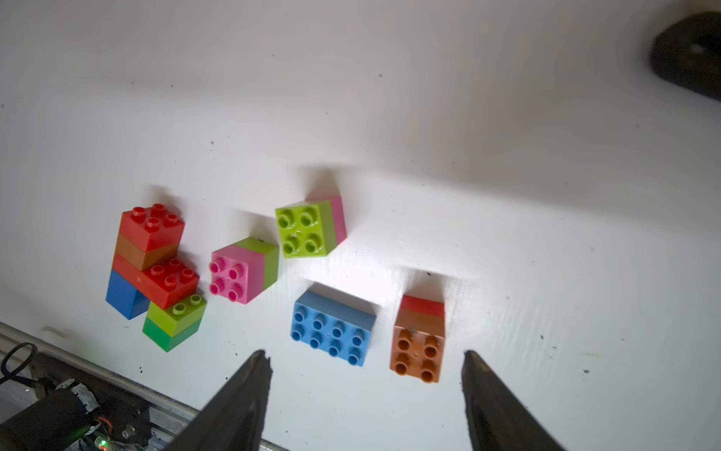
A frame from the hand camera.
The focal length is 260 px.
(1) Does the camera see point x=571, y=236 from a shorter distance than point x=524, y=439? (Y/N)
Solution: N
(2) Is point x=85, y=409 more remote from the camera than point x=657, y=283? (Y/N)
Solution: Y
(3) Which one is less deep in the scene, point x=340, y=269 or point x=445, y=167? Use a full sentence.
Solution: When point x=340, y=269 and point x=445, y=167 are compared by distance to the camera, the closer is point x=445, y=167.
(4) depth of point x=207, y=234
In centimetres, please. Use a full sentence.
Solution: The range from the camera to point x=207, y=234 is 23.1 cm.
